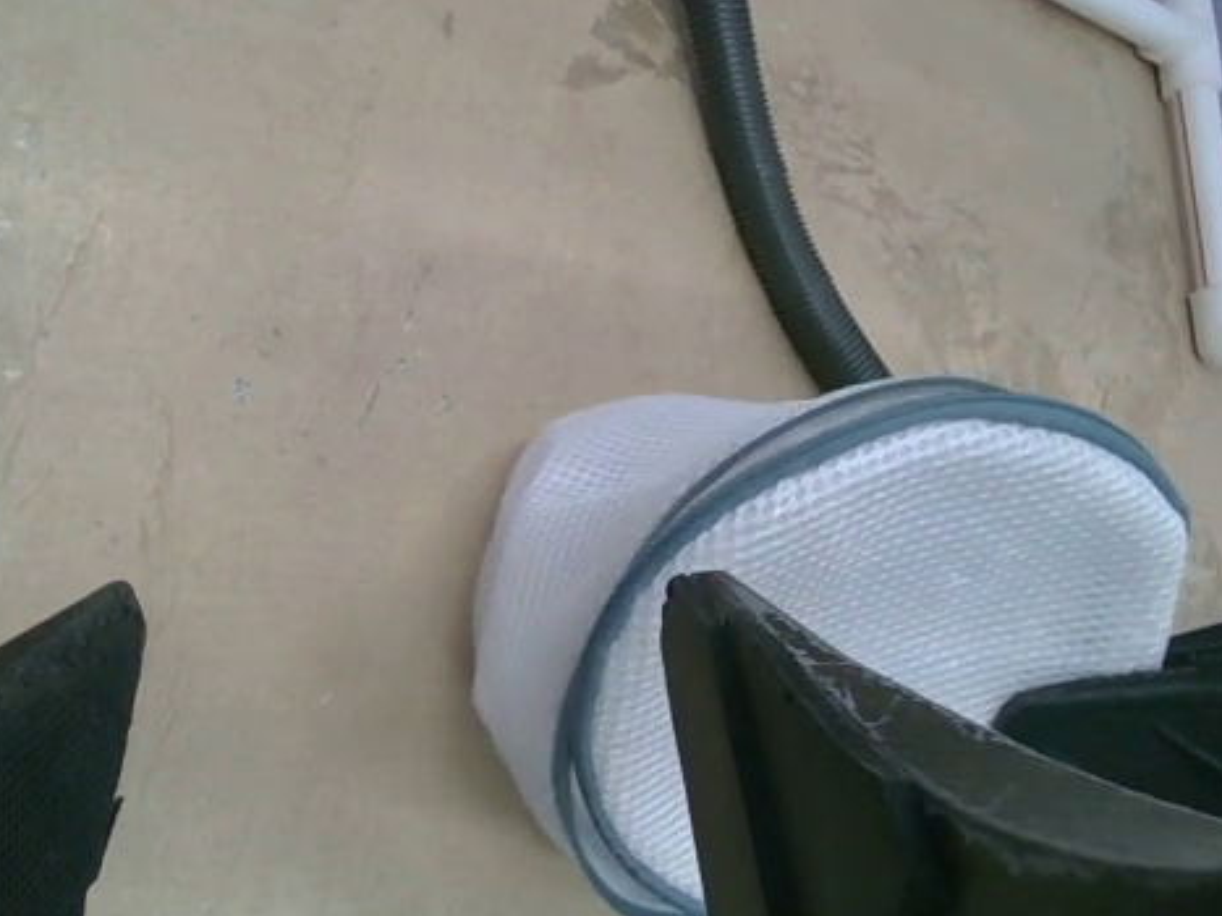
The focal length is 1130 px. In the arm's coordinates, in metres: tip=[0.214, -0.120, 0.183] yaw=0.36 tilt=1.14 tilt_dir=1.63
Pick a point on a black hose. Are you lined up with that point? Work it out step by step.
Black hose: pixel (828, 341)
Spot straight below the gripper: (69, 622)
Offset right in the picture ~ 0.284 m
Offset up in the picture ~ 0.118 m
Picture right, in the arm's axes = (cos(yaw), sin(yaw)) = (cos(0.36), sin(0.36)) = (0.936, 0.352)
Picture up, in the arm's axes = (-sin(yaw), cos(yaw)) = (-0.352, 0.936)
Move = offset right * picture right + offset up * picture up = 0.284 * (0.936, 0.352) + 0.118 * (-0.352, 0.936) = (0.224, 0.210) m
New position = tip + move = (0.214, -0.120) + (0.224, 0.210) = (0.438, 0.090) m
Distance to move = sqrt(0.224**2 + 0.210**2) = 0.307 m
Lined up (within 0.02 m)? 0.307 >= 0.02, so no
